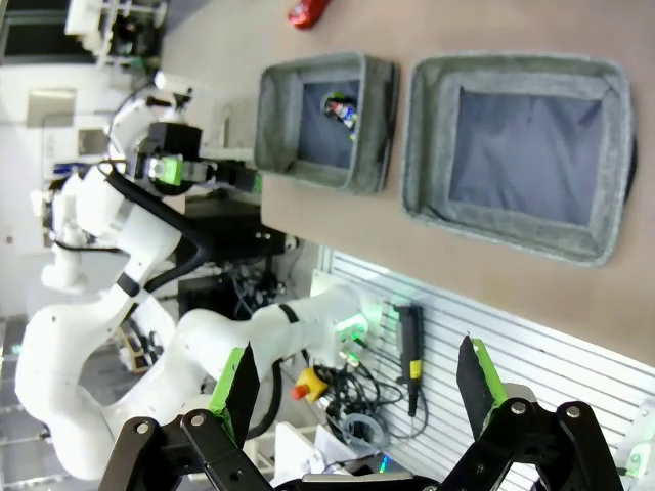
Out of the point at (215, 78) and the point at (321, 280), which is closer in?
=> point at (321, 280)
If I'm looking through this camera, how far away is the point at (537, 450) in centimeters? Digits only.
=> 8.4
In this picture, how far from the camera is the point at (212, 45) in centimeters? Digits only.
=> 299.6
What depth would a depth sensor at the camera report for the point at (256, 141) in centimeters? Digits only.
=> 73.4
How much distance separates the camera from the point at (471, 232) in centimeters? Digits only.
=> 42.8
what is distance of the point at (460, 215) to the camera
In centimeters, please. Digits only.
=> 50.5
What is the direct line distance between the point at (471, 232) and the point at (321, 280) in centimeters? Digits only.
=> 58.2
